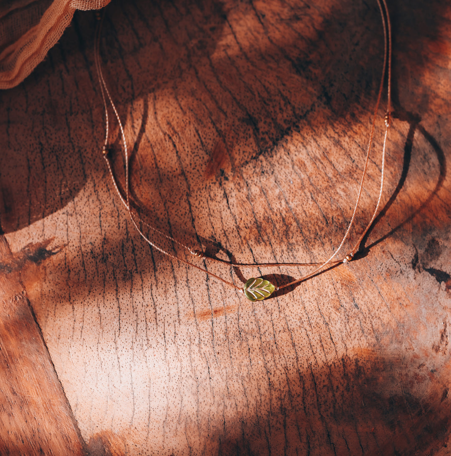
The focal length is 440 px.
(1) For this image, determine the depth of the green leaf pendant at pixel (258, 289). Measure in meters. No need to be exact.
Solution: About 0.17 meters
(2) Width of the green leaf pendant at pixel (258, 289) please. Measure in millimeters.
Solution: About 8 millimeters
